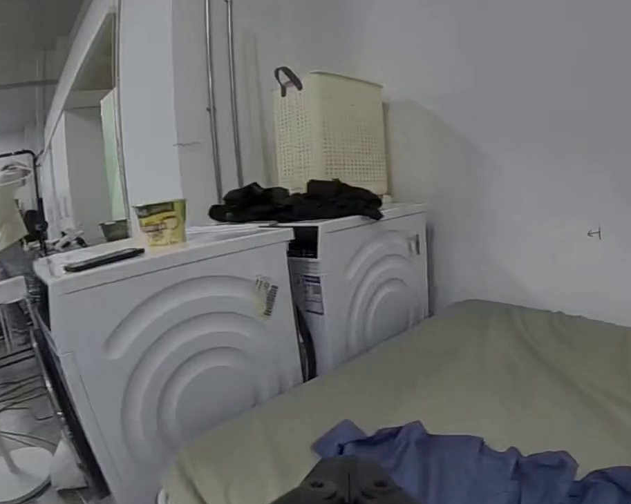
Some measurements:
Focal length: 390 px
### Please tell me the depth of the spot at pixel (562, 37) as seen from the camera.
Around 1023 mm

### I'd like to know the distance between the spot at pixel (548, 151) and the spot at pixel (126, 6).
Around 2487 mm

### What's the distance to the spot at pixel (126, 6) from the camera position?
Around 2022 mm

### I wonder if the spot at pixel (515, 303) is further away from the camera than the spot at pixel (544, 135).
Yes

### distance from camera to the spot at pixel (542, 326)?
Around 1018 mm

### Report the depth value at the spot at pixel (548, 151).
Around 1151 mm

### please estimate depth for the spot at pixel (551, 323)
Around 1024 mm

### What is the distance between the spot at pixel (544, 135) and the spot at pixel (542, 326), measured point to point?
Around 643 mm

